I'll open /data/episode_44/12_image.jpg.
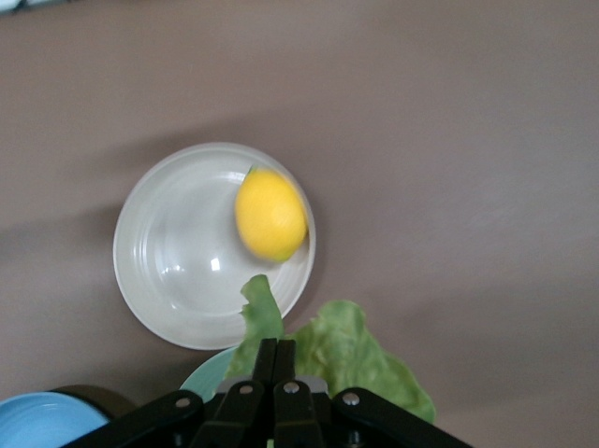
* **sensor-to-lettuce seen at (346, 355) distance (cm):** 15.5
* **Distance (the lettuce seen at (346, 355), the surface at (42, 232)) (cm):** 38.5
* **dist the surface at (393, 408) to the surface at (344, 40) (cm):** 39.1
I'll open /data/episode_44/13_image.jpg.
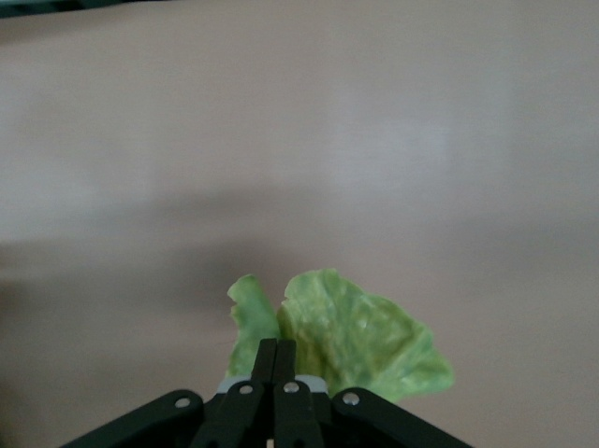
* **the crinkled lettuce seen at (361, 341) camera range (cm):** 16.3
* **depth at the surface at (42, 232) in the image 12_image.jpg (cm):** 39.0
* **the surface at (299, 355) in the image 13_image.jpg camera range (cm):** 16.1
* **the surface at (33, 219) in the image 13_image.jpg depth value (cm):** 43.7
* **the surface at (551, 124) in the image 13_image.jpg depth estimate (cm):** 41.6
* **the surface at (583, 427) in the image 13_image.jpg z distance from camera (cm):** 45.8
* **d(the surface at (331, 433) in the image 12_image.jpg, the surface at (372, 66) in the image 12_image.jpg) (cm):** 37.2
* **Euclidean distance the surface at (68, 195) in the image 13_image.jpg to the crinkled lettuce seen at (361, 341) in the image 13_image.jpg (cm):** 42.0
